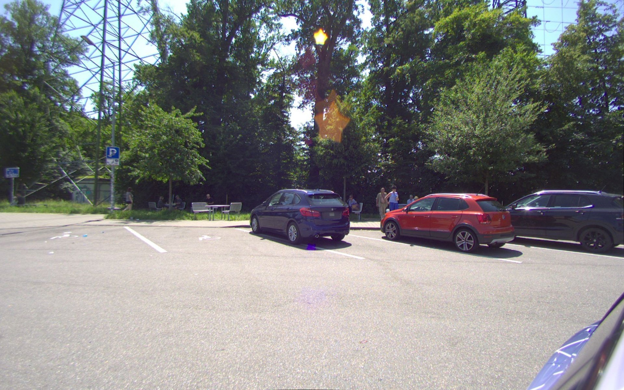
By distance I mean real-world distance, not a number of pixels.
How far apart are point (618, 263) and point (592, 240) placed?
1911mm

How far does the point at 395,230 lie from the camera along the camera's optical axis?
33.7ft

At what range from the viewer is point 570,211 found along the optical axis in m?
8.86

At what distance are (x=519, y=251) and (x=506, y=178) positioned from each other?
1103cm

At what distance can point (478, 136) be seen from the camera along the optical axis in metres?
16.5

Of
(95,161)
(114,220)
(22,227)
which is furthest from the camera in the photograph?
(95,161)

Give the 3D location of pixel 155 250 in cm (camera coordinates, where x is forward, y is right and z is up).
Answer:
(798, -377, -142)

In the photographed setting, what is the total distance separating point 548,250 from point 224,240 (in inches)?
351

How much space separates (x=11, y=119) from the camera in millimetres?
27414

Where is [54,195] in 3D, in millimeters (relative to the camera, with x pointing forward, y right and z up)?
(46830, -36730, -519)

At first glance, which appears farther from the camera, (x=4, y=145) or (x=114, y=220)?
(x=4, y=145)

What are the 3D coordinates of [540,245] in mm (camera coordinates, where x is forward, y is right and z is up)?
(9146, 6610, -1481)

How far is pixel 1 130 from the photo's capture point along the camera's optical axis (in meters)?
25.7

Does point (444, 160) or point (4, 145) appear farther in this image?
point (4, 145)

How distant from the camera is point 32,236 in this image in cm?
1057

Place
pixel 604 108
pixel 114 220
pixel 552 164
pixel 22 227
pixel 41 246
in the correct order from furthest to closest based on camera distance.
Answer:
pixel 604 108 → pixel 552 164 → pixel 114 220 → pixel 22 227 → pixel 41 246

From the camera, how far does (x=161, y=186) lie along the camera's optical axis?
104ft

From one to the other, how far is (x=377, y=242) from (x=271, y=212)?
3419 millimetres

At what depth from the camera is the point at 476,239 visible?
809cm

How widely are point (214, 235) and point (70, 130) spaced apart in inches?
2248

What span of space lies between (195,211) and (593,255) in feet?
50.3

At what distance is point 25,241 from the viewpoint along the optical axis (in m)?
9.46
